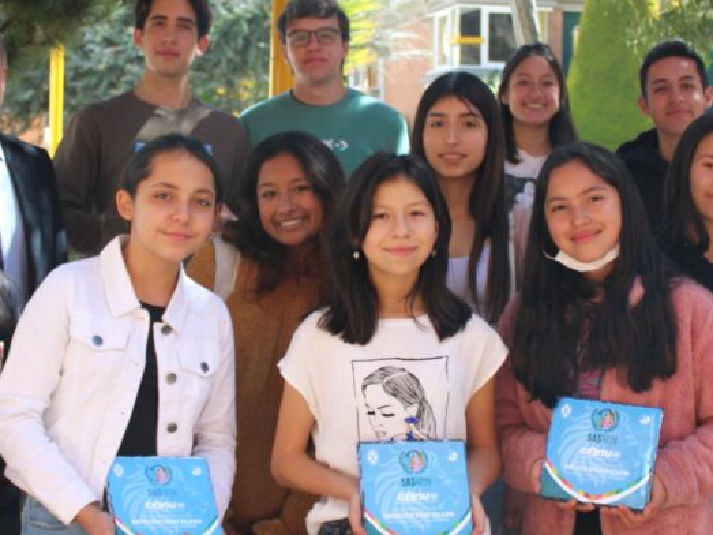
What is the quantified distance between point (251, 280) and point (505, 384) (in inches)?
29.5

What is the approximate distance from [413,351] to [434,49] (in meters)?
29.7

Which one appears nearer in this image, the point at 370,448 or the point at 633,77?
the point at 370,448

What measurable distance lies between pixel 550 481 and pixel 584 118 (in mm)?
18810

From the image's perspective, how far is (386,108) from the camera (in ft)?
16.0

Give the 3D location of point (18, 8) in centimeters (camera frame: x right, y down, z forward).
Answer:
(-139, -106, 540)

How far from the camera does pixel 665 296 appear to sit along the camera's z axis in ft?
10.8

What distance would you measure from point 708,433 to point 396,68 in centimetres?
2923

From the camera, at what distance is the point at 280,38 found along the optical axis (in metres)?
5.21

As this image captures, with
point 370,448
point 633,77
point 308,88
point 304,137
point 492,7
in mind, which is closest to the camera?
point 370,448

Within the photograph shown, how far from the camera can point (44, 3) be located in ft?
17.7

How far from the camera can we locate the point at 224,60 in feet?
76.4

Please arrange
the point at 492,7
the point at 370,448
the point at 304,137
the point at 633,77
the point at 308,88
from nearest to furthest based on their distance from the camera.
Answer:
the point at 370,448
the point at 304,137
the point at 308,88
the point at 633,77
the point at 492,7

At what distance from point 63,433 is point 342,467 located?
0.68 m

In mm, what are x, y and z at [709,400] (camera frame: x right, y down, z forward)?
(881, 332, 3254)

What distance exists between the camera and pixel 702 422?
3284 mm

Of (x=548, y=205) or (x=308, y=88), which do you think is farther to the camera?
(x=308, y=88)

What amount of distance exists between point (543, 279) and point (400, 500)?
765 mm

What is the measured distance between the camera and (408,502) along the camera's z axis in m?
2.96

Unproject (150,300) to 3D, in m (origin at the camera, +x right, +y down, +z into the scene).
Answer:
(-0.52, 0.08, 3.30)

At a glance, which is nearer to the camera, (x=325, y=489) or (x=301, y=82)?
(x=325, y=489)

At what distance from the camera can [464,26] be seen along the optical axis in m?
31.6

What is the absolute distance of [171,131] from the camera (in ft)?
15.3
